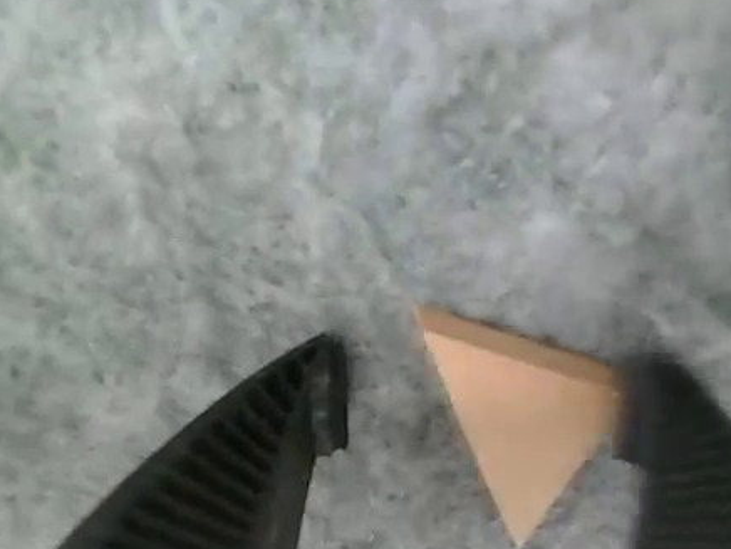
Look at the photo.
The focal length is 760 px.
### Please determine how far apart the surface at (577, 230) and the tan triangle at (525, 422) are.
31 mm

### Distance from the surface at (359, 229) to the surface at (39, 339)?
47 mm

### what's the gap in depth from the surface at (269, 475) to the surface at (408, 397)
25 mm

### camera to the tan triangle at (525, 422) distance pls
118 mm

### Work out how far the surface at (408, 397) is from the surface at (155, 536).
46 mm

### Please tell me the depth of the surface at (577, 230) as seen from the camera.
108 mm

